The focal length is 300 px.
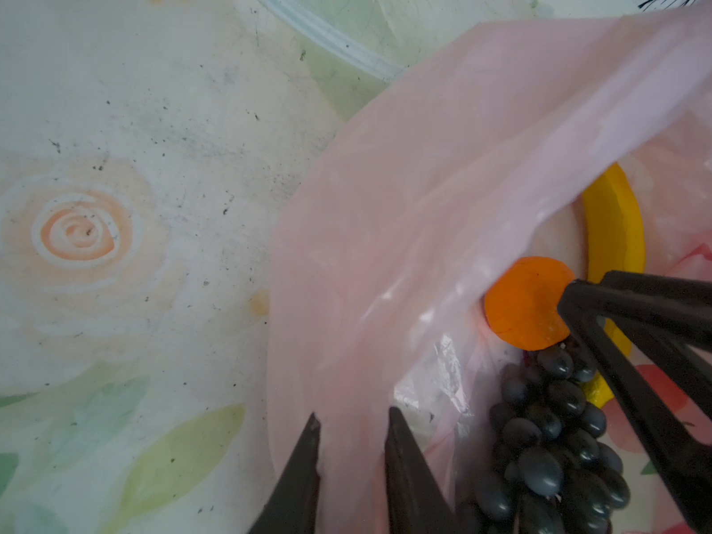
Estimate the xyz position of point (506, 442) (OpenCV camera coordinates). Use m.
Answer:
(0.081, 0.088, 0.164)

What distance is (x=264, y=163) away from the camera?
0.17 metres

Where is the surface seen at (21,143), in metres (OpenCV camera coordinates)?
(-0.147, -0.051, 0.131)

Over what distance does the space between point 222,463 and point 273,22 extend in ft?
0.75

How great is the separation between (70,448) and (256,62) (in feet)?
0.64

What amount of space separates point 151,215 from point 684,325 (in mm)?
211

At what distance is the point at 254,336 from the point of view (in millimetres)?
151

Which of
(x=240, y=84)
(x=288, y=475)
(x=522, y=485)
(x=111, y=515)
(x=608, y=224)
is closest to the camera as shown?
(x=288, y=475)

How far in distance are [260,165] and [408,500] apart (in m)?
0.15

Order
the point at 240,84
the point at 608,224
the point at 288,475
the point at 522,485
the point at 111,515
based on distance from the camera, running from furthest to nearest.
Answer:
the point at 608,224
the point at 240,84
the point at 522,485
the point at 111,515
the point at 288,475

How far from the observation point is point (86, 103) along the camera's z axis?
5.57 inches

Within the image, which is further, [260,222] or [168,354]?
[260,222]

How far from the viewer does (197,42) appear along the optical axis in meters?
0.16

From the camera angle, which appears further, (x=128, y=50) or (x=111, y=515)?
(x=128, y=50)

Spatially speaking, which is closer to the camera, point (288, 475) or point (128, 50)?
point (288, 475)

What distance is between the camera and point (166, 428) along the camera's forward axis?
0.13m

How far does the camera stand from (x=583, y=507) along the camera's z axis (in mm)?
133

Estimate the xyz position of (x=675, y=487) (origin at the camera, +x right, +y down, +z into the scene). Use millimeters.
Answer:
(102, 65, 97)

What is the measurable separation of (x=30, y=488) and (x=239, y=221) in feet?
0.41

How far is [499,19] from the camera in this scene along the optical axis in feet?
0.85

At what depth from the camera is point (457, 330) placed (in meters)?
0.18

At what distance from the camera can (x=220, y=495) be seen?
5.38 inches

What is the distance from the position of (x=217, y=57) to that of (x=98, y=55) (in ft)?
0.18
